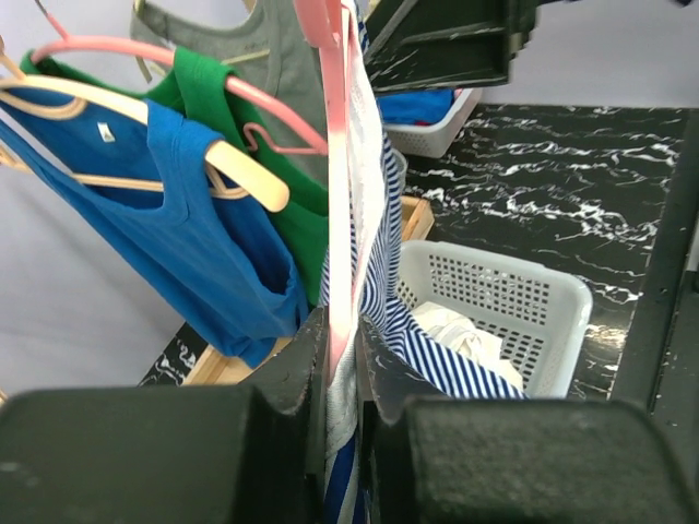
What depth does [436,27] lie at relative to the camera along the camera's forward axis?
0.668ft

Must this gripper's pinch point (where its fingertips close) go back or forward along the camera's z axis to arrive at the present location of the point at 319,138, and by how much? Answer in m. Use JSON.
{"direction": "forward", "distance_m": 0.196}

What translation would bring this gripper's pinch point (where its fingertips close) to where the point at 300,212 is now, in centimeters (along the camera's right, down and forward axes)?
(-4.9, -7.4, 28.2)

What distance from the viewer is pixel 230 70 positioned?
0.320 m

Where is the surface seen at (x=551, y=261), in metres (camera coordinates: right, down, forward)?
(0.297, -0.007, 0.629)

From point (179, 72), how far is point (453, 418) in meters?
0.360

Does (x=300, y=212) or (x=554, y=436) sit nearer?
(x=554, y=436)

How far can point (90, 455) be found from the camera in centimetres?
3.1

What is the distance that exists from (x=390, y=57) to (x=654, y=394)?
0.497 meters

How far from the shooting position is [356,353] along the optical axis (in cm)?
11.2

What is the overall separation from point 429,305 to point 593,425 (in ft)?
1.957

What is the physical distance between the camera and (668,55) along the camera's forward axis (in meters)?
0.698

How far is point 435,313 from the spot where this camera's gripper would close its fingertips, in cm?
45.3

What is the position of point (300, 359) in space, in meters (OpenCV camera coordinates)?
(-0.011, 0.021, 0.097)

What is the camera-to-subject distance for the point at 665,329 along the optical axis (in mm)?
528

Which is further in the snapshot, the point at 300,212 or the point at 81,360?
the point at 81,360

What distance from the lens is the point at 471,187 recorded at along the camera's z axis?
30.21 inches

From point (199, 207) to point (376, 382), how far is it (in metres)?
0.333

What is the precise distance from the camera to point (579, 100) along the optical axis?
2.586ft

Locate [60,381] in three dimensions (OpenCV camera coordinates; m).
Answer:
(-0.460, 0.183, 0.667)

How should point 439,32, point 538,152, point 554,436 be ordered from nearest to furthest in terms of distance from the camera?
point 554,436
point 439,32
point 538,152

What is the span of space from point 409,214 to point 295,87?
0.299 meters

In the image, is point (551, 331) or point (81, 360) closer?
point (551, 331)

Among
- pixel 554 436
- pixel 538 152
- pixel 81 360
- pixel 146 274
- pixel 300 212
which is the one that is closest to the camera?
pixel 554 436

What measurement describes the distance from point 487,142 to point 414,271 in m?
0.355

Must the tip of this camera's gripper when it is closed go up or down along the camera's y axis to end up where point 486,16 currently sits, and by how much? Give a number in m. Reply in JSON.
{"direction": "up", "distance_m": 0.137}

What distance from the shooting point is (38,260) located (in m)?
0.599
